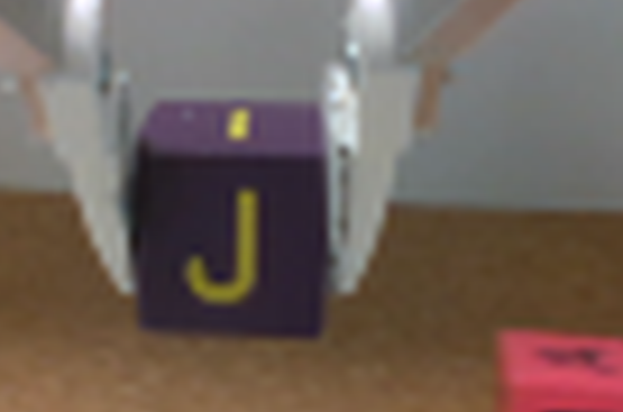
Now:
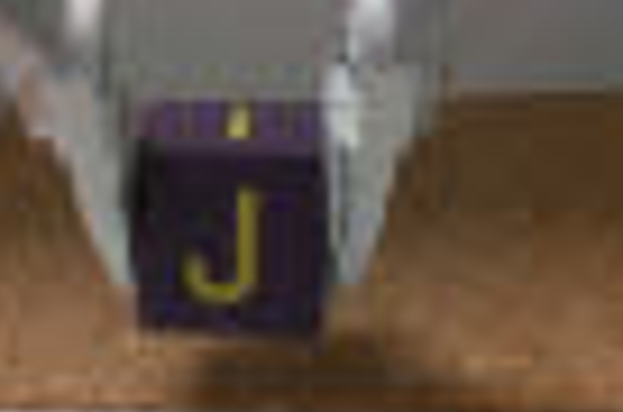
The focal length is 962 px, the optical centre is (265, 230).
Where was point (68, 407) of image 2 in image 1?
out of view
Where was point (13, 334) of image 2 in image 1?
out of view
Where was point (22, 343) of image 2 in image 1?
out of view
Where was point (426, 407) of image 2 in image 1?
out of view
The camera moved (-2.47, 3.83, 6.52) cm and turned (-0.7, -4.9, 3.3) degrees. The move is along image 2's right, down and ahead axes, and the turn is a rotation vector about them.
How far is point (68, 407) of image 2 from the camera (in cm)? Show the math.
Same point in image 1: out of view, so can't triangulate
Depth ≈ 19.9 cm
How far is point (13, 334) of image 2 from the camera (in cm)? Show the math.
Same point in image 1: out of view, so can't triangulate
Depth ≈ 23.2 cm
